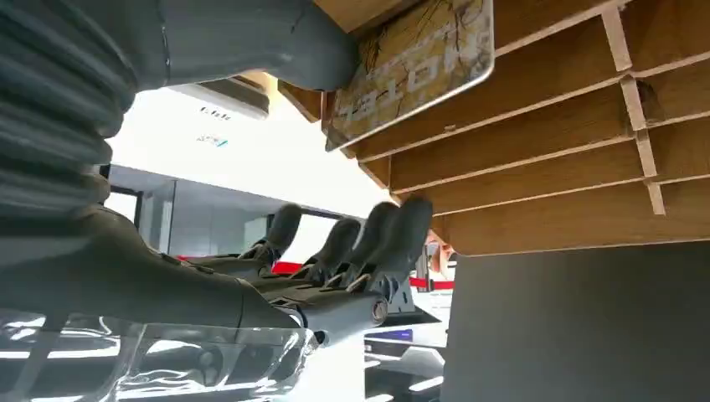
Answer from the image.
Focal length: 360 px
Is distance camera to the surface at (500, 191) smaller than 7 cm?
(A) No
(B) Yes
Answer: A
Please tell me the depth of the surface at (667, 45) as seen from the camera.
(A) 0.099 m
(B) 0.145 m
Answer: A
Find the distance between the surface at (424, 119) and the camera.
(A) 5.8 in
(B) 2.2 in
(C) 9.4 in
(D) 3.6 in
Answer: A
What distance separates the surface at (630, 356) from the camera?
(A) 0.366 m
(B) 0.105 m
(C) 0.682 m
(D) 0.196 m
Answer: D
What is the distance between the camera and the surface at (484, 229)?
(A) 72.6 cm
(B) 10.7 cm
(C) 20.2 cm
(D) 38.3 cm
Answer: C
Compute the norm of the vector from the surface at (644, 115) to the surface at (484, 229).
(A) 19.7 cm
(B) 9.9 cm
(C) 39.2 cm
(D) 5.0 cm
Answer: B
